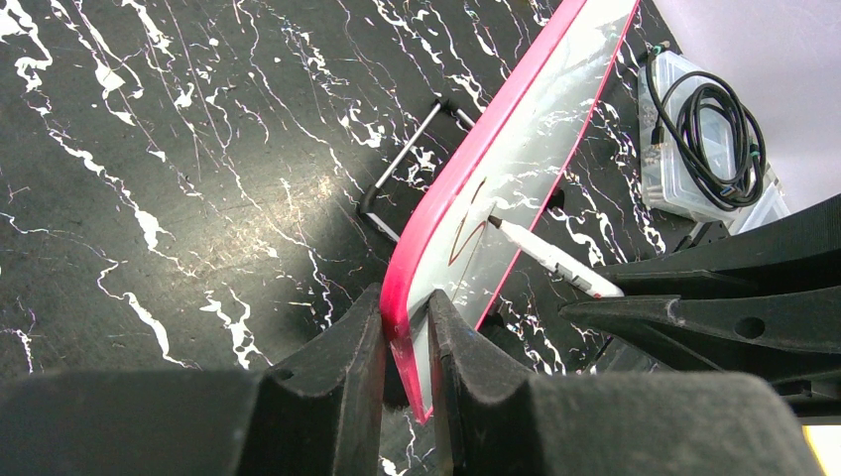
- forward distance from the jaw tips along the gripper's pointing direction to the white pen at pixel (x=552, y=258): 3.0 cm.
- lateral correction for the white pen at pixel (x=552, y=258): Right.
